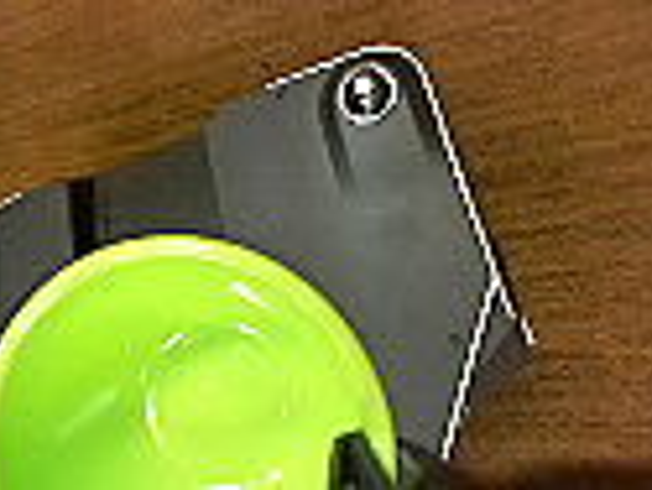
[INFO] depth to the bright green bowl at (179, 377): 16.6 cm
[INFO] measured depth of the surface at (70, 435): 15.3 cm
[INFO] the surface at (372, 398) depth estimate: 14.9 cm
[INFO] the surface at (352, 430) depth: 15.5 cm
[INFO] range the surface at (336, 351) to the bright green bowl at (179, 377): 5.9 cm
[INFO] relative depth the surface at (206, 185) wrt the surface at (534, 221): -8.3 cm
